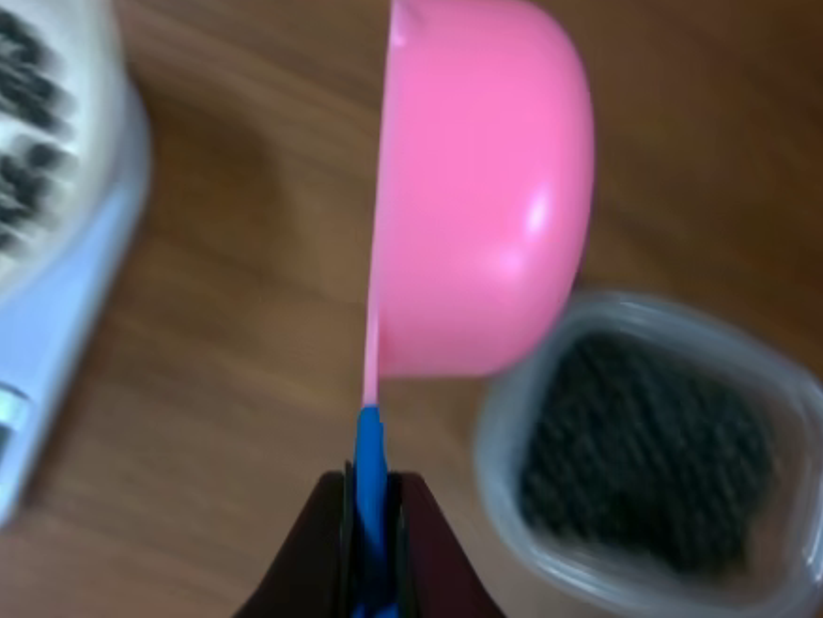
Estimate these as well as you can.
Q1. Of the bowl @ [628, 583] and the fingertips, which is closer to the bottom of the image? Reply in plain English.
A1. The bowl @ [628, 583] is nearer the bottom of the image than the fingertips.

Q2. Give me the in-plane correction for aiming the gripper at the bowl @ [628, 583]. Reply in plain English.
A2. The gripper is lined up with the bowl @ [628, 583] once it moves 10.7cm to the right and 15.1cm down.

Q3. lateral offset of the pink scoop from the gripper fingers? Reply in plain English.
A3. Measured left/right from the fingertips, the pink scoop sits 1.6cm to the right.

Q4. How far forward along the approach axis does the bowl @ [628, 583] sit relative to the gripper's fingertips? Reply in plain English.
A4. Moving straight along its axis, the tool tip reaches the level of the bowl @ [628, 583] after 10.7cm.

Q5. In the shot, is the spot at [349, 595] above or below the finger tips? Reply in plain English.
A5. In the shot, the spot at [349, 595] is below the finger tips.

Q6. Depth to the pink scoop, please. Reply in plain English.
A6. In this image, the depth of the pink scoop is roughly 8.8cm.

